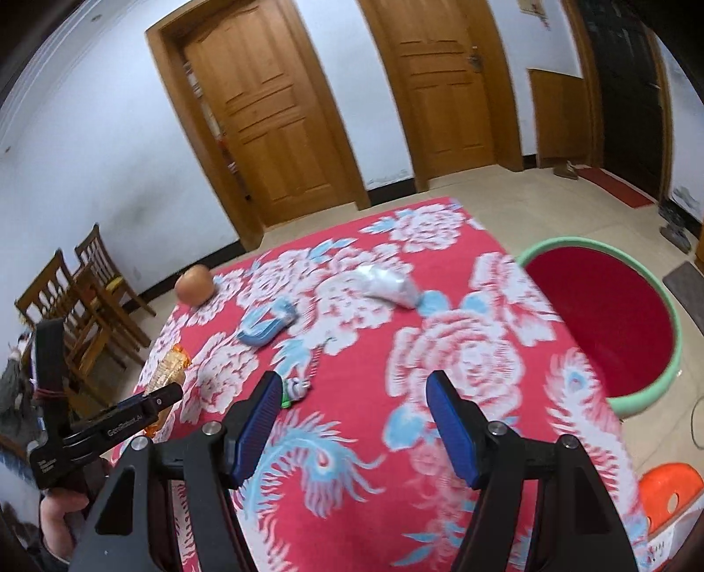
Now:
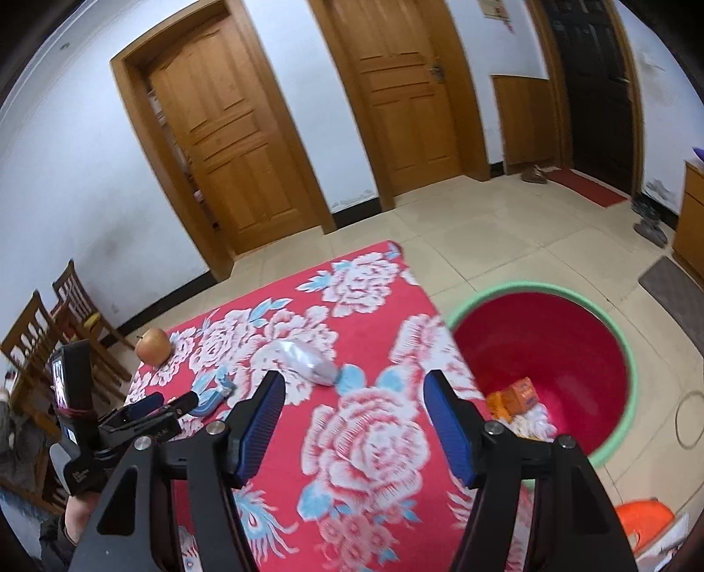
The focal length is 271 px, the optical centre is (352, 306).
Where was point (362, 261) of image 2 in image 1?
[426, 210]
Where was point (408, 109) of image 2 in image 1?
[445, 95]
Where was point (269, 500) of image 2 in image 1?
[346, 431]
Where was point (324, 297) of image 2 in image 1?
[392, 237]
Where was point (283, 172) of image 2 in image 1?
[319, 147]
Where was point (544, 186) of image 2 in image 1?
[575, 182]
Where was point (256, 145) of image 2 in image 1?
[293, 119]
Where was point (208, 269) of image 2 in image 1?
[238, 238]
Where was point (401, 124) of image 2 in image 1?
[439, 109]
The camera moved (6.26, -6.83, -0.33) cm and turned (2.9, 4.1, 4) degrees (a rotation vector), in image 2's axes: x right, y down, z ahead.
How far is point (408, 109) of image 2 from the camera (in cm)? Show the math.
In image 1: (445, 95)
Lens distortion: too large to triangulate
Depth ≈ 160.9 cm
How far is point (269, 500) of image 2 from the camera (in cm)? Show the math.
In image 1: (346, 431)
Lens distortion: too large to triangulate
Depth ≈ 18.8 cm
